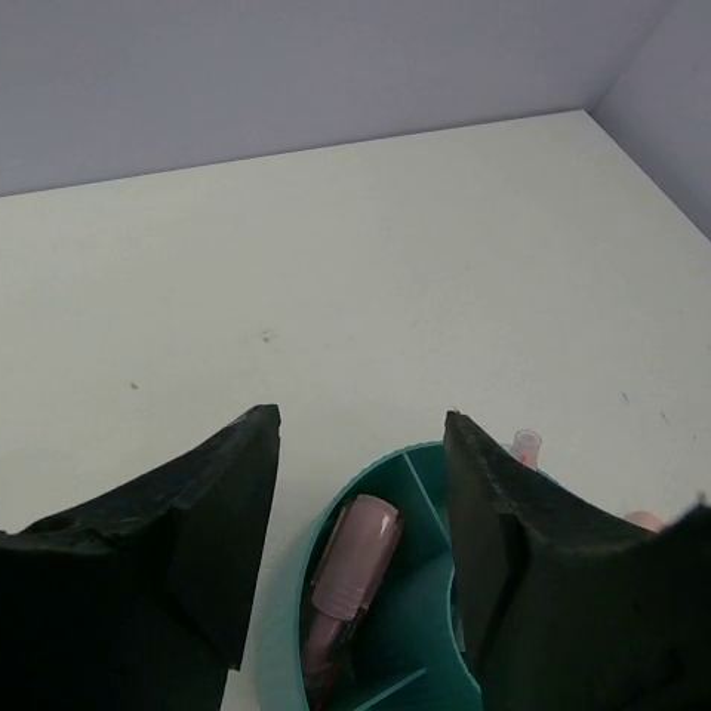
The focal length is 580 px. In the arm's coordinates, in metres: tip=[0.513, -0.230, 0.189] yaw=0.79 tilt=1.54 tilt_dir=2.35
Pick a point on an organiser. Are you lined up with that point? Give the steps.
Organiser: pixel (279, 636)
Spot straight below the gripper: (241, 597)
Offset right in the picture ≈ 0.006 m
Offset up in the picture ≈ -0.031 m
Picture right, in the arm's axes = (cos(yaw), sin(yaw)) = (cos(0.79), sin(0.79)) = (0.704, 0.710)
Picture up, in the arm's axes = (-sin(yaw), cos(yaw)) = (-0.710, 0.704)
Move = offset right × picture right + offset up × picture up = 0.006 × (0.704, 0.710) + (-0.031) × (-0.710, 0.704) = (0.026, -0.018) m
Target = tip + move = (0.513, -0.230) + (0.026, -0.018) = (0.539, -0.248) m
Distance to move = √(0.026² + (-0.018)²) = 0.032 m
Lined up (within 0.02 m)? 0.032 ≥ 0.02, so no
